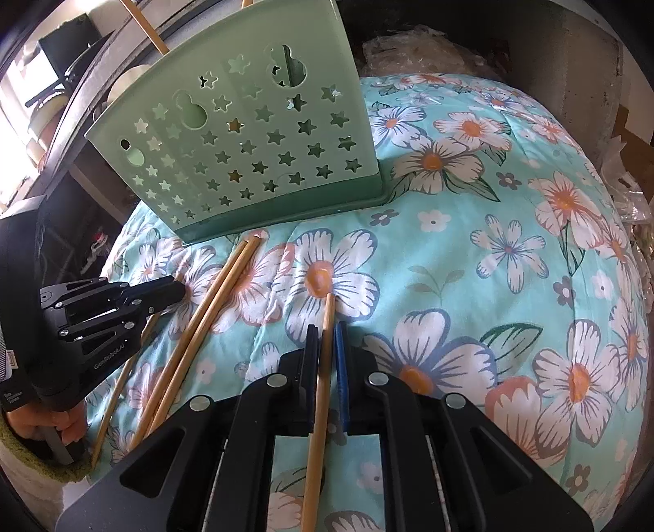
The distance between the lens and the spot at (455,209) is 5 inches.
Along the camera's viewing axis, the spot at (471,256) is 4 inches out.
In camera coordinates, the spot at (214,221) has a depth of 7 inches.
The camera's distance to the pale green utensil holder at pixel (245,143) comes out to 5 inches.
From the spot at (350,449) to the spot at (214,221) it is 7 inches.
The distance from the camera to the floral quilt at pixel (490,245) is 4 inches.
